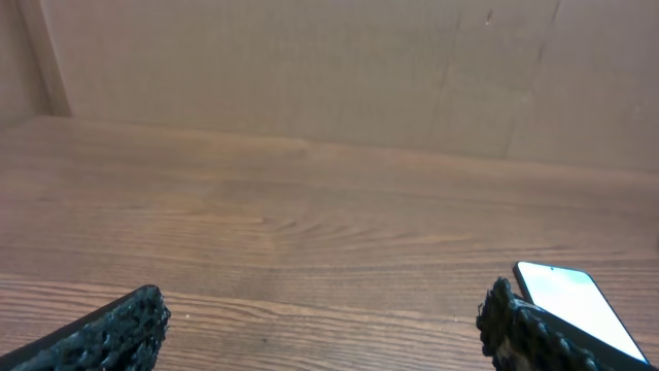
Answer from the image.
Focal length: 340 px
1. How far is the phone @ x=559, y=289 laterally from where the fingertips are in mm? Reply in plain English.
Roughly 226 millimetres to the right for the phone @ x=559, y=289.
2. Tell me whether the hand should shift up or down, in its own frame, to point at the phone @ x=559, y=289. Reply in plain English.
To aim directly at the phone @ x=559, y=289, the end effector must shift, in its own frame, down.
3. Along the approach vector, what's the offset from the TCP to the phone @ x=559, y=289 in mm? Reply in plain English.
Close to 178 millimetres.
